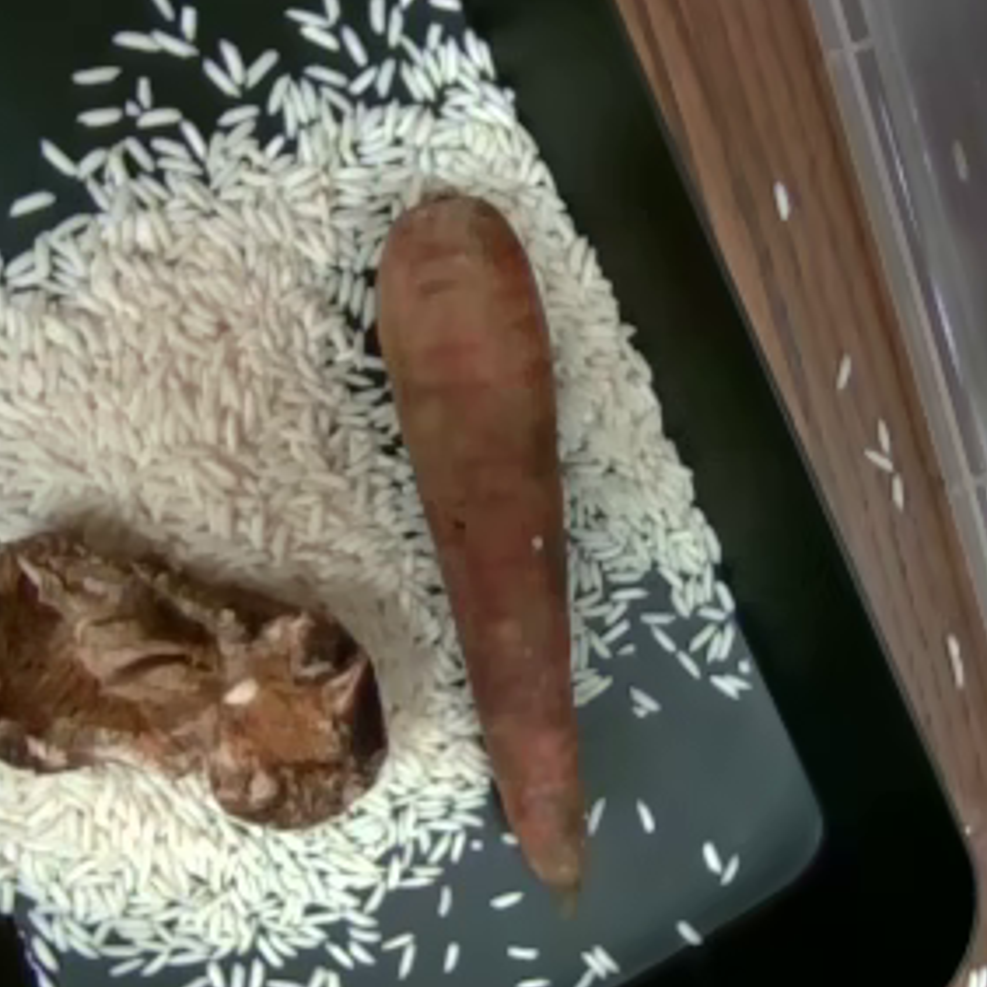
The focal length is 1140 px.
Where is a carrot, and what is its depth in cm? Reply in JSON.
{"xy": [463, 320], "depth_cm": 17.3}
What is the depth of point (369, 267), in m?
0.190
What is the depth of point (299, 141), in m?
0.186
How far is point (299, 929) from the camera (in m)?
0.208
